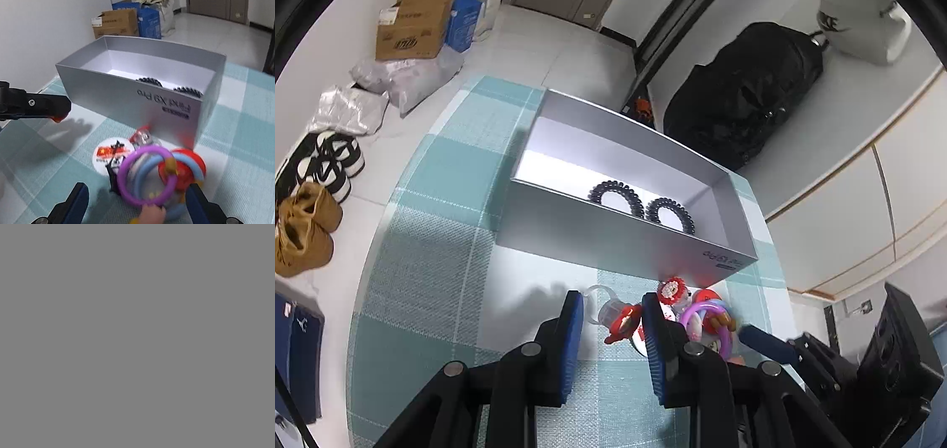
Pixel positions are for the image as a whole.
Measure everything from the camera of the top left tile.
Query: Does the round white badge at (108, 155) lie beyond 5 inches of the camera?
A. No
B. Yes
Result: B
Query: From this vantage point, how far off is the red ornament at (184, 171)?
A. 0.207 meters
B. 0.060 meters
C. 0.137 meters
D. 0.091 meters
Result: C
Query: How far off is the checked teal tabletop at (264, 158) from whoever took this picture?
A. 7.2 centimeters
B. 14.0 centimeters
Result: B
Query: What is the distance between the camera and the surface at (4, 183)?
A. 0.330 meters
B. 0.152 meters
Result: B
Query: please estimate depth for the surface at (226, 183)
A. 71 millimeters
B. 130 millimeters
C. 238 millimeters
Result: B
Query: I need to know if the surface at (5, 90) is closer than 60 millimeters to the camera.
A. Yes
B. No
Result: B
